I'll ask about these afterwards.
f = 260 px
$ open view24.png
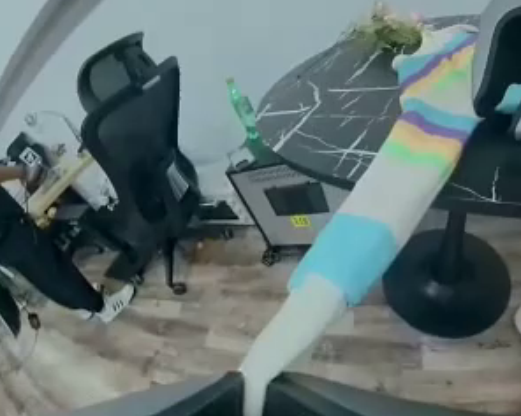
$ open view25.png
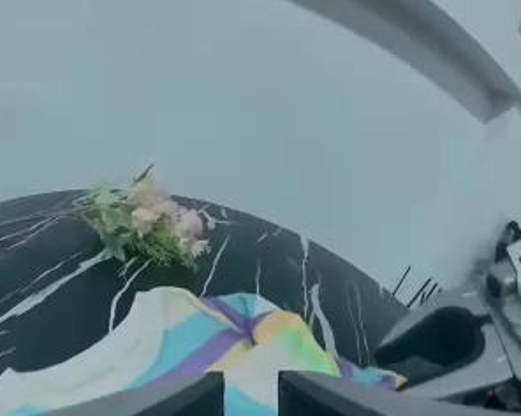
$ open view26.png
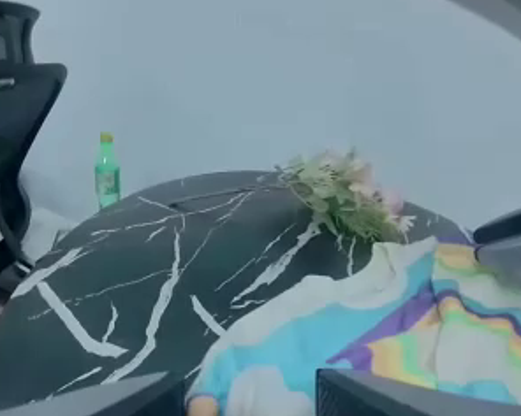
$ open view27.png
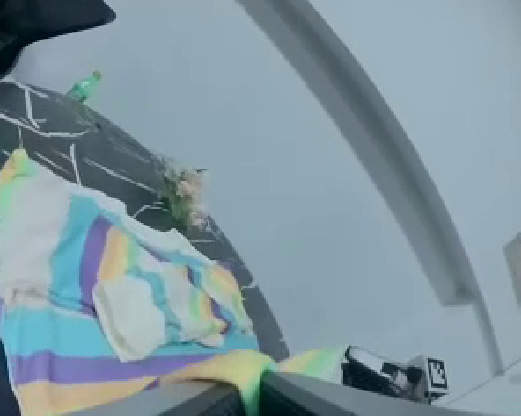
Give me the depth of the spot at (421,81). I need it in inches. 36.8
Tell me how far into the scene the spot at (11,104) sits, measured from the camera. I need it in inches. 11.1
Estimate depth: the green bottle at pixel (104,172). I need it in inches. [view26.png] 23.1
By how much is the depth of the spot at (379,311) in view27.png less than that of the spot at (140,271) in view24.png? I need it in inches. 12.6
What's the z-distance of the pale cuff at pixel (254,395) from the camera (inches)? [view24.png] 3.5
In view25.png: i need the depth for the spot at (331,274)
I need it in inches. 19.3
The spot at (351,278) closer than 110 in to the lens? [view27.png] Yes
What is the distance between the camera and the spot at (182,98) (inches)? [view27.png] 42.4
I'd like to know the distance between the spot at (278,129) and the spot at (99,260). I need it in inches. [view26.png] 28.6
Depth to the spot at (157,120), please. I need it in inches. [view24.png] 36.3
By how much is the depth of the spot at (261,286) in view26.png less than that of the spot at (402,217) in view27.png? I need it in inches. 36.1
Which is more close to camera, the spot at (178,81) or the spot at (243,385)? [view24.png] spot at (243,385)
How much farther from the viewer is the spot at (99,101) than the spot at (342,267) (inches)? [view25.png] 6.9
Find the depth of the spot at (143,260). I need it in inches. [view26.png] 8.8
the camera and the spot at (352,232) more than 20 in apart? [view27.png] Yes
